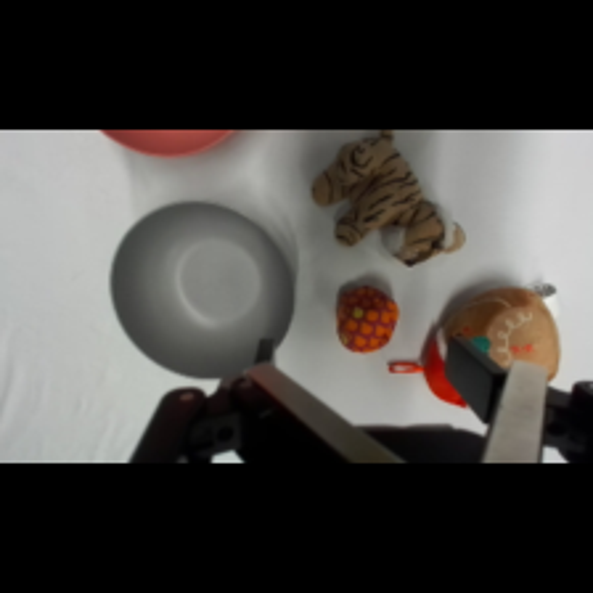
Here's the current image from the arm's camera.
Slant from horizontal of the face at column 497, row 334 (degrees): 39 degrees
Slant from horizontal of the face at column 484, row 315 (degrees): 68 degrees
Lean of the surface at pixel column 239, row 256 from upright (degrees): 89 degrees
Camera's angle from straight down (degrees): 15 degrees
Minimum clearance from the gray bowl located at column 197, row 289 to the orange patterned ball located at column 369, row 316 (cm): 4.7 centimetres
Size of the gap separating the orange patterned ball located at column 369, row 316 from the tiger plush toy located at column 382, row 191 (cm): 3.4 centimetres
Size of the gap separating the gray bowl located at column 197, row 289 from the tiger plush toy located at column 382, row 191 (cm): 5.5 centimetres
